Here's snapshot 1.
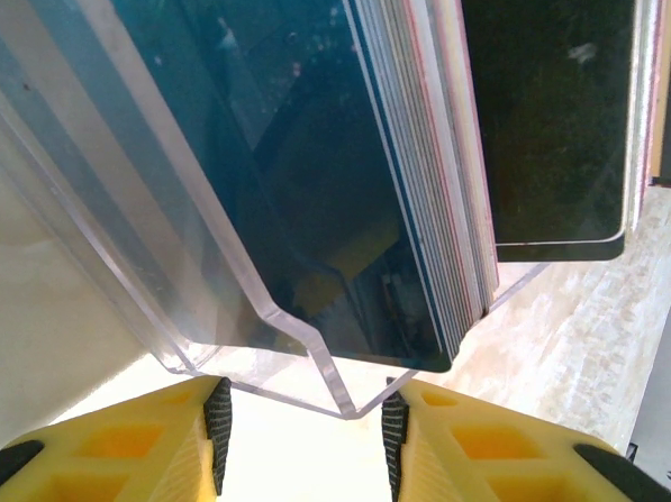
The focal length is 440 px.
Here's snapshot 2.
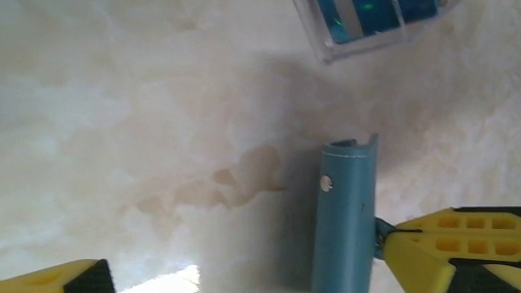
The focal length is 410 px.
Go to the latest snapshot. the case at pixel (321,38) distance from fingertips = 15.8 cm
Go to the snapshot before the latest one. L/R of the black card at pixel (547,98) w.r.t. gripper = Right
